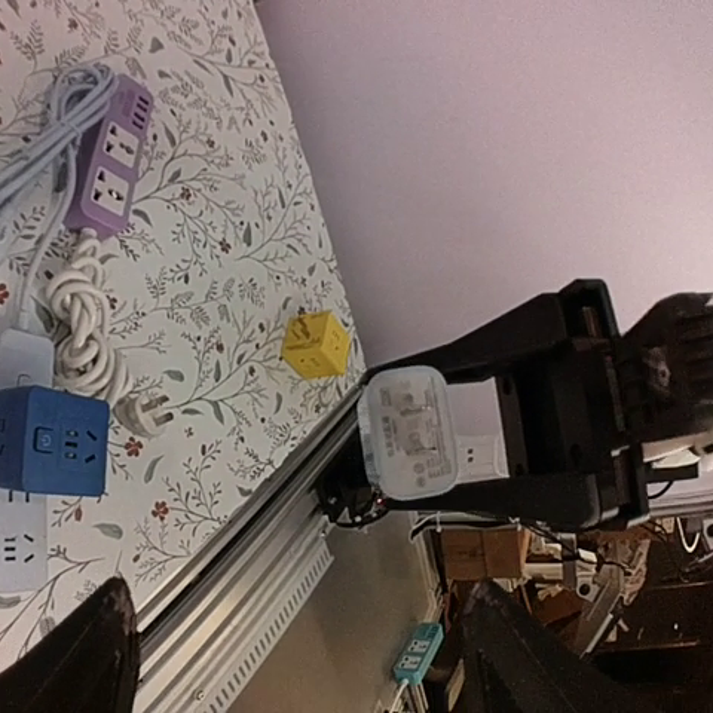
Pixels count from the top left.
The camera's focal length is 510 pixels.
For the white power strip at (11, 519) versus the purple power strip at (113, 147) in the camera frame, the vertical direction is down.
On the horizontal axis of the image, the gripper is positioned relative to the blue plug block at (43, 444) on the right.
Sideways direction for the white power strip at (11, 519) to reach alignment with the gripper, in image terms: right.
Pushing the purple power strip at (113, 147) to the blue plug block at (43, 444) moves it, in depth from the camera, closer
